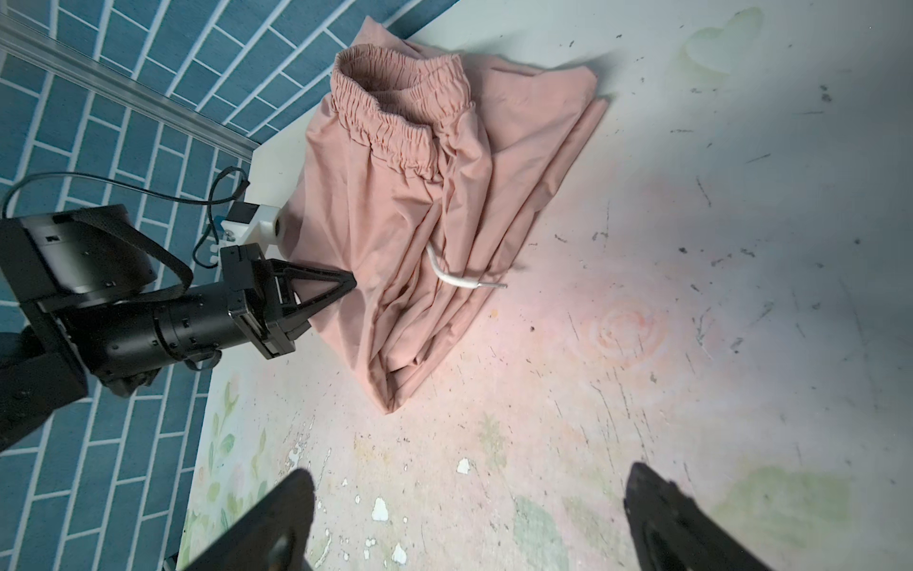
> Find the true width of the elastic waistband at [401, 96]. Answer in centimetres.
Around 10.5 cm, I'd say.
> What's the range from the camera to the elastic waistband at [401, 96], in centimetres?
That's 26.6 cm.
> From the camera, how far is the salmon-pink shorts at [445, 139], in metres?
0.254 m from the camera.
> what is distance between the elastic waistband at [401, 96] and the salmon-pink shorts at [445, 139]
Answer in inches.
Somewhere around 2.2 in.
